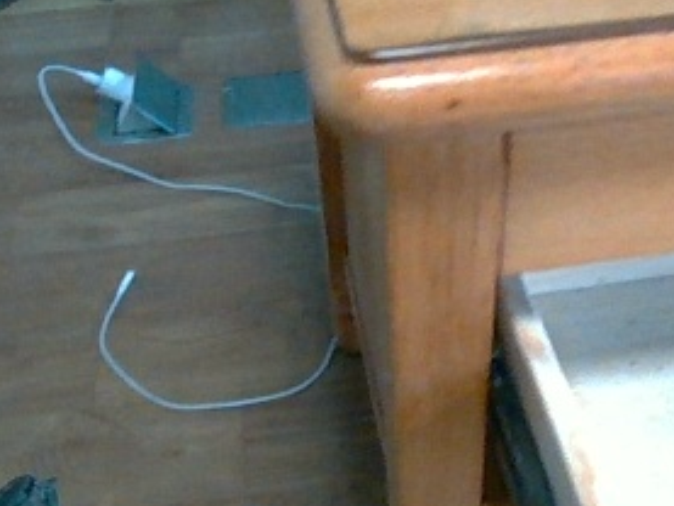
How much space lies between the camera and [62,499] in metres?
0.781

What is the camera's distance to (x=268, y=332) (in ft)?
2.971

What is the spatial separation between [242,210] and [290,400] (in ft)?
0.886

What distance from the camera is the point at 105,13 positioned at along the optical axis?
4.604 ft

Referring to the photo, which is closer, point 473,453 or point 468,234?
point 468,234

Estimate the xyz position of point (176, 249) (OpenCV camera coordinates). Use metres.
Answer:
(-0.165, -0.003, 1.004)

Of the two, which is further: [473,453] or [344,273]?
[344,273]

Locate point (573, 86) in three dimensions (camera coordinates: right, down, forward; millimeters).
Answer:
(63, -44, 261)

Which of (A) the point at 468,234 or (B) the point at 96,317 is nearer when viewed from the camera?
(A) the point at 468,234

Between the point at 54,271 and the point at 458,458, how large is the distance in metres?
0.697

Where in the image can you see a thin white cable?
[210,405]

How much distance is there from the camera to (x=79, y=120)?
119.4 centimetres

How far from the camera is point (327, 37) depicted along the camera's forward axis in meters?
0.276

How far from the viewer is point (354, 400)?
0.837 m

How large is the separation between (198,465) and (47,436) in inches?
5.55

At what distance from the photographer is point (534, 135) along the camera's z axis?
0.286 m

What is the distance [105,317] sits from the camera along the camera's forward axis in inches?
36.85

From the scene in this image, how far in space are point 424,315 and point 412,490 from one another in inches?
4.03
